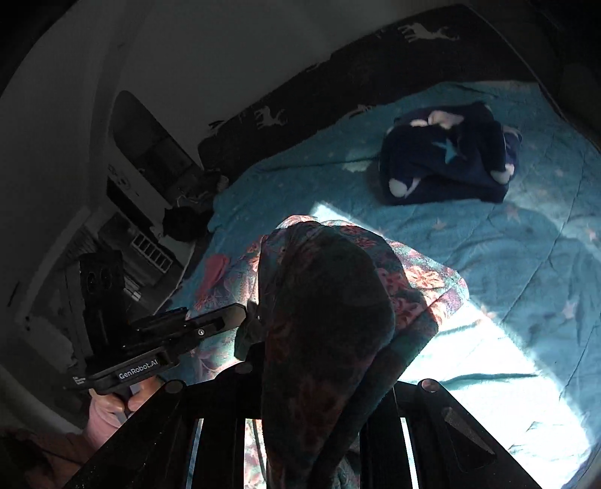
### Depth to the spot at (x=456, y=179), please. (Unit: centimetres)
About 22.2 centimetres.

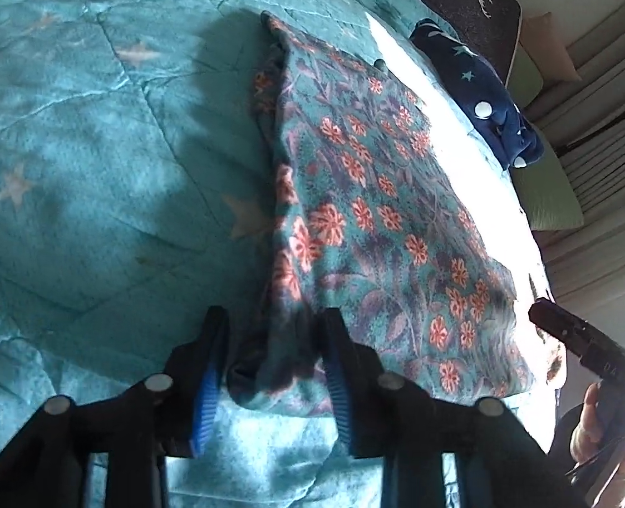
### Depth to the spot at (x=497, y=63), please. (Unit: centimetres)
About 104.5 centimetres.

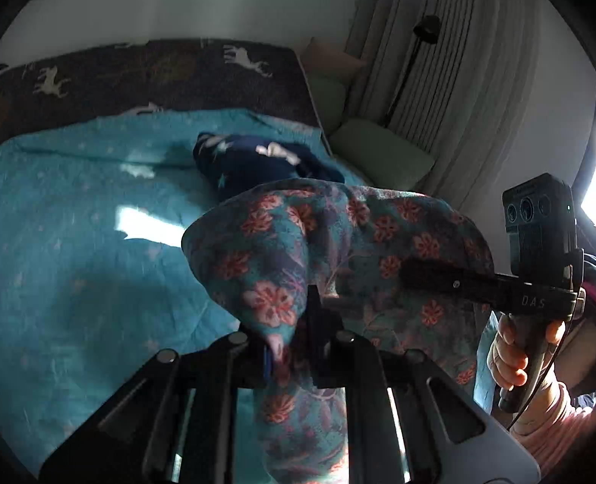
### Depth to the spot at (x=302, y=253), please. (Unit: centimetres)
About 11.6 centimetres.

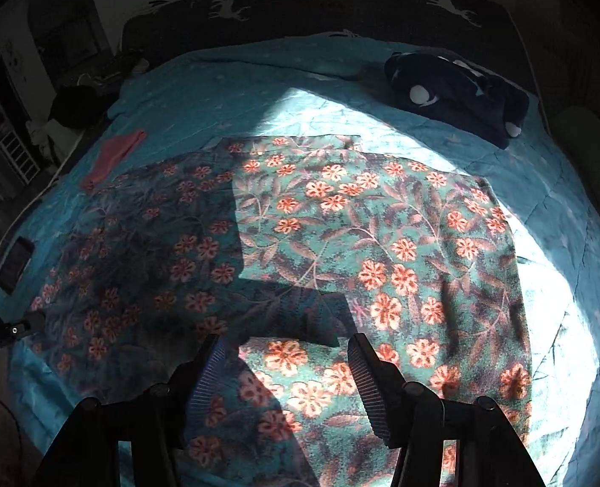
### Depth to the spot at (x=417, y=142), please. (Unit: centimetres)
About 28.6 centimetres.

